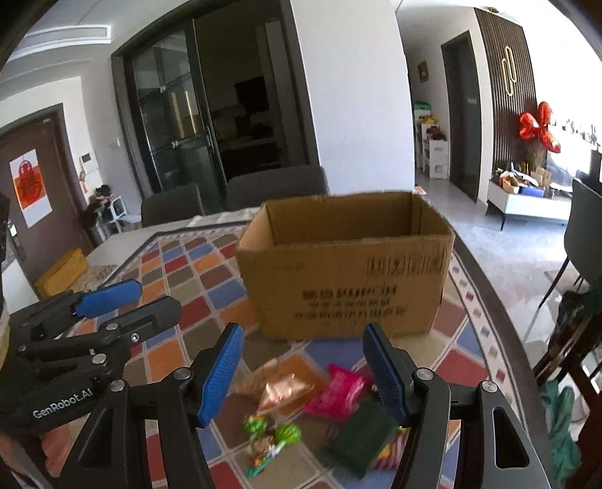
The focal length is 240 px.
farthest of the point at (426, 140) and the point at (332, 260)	The point at (426, 140)
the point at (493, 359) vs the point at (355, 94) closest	The point at (493, 359)
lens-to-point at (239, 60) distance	8.9 feet
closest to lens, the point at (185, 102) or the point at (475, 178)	The point at (185, 102)
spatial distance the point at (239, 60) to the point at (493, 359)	13.1 feet
